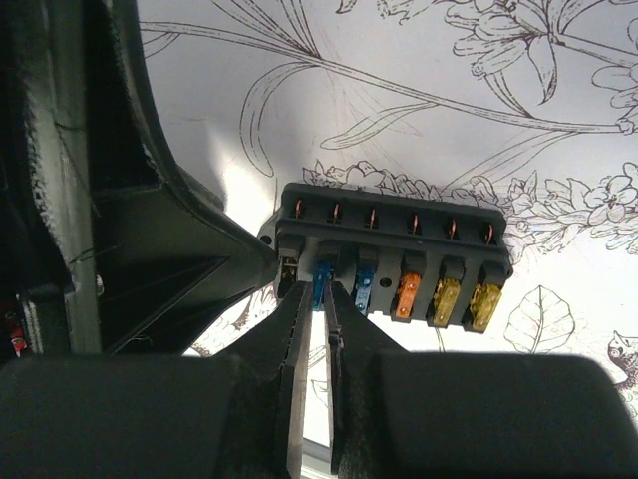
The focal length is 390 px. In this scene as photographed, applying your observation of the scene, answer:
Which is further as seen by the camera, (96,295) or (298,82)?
(298,82)

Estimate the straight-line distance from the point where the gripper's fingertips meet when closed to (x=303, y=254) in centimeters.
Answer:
1.5

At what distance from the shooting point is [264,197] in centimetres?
17.4

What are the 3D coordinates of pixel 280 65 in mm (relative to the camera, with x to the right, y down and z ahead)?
(-15, -66, 145)

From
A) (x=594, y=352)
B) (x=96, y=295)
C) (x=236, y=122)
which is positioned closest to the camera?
(x=96, y=295)

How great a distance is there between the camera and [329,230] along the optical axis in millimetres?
155

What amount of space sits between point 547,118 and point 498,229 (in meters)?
0.046

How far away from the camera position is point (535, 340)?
0.200m

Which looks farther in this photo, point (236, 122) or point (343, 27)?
point (236, 122)

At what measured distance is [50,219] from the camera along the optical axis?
6.8 cm

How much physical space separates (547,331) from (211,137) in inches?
7.34

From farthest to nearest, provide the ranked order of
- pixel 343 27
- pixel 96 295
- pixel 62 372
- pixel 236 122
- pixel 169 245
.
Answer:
1. pixel 236 122
2. pixel 343 27
3. pixel 169 245
4. pixel 96 295
5. pixel 62 372

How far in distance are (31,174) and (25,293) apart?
21 mm

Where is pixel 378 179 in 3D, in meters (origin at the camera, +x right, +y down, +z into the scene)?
(0.023, -0.026, 0.164)

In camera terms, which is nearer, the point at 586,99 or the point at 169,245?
the point at 169,245

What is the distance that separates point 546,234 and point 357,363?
13.5cm

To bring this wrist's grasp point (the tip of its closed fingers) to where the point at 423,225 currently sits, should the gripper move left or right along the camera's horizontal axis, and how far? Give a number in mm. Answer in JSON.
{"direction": "right", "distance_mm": 47}

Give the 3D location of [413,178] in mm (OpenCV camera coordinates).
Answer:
(38, -26, 162)

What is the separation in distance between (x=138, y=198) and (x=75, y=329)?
0.030 meters

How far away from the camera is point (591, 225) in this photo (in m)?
0.165

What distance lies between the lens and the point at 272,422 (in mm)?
63

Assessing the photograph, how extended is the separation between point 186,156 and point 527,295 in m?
0.170

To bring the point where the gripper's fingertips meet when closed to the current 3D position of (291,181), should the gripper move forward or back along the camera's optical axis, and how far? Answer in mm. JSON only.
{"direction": "forward", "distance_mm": 20}

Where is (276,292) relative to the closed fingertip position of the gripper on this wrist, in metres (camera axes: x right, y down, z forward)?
(-0.014, 0.004, 0.019)

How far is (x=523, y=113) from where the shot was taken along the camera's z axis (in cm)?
14.5

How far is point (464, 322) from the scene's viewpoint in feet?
0.558

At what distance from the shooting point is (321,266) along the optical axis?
154 mm
